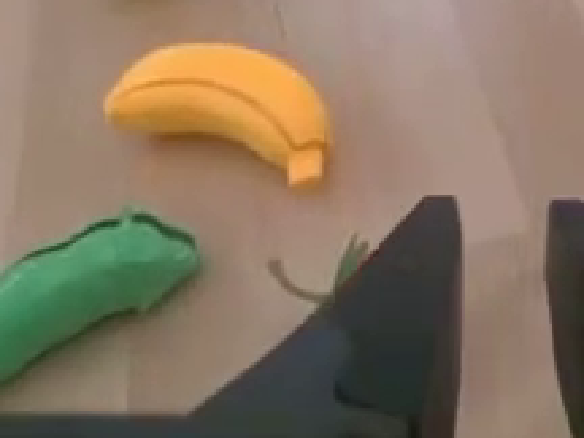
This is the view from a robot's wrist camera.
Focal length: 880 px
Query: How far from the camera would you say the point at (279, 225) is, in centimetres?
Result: About 32.2 centimetres.
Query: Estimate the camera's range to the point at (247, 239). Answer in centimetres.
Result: The camera is 32.1 centimetres from the point at (247, 239).
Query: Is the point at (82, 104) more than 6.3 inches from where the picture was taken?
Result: Yes.
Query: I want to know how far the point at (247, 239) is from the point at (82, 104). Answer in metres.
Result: Estimated: 0.112 metres.
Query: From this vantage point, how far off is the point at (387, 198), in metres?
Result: Depth: 0.316 metres.
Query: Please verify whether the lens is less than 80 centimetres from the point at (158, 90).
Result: Yes.
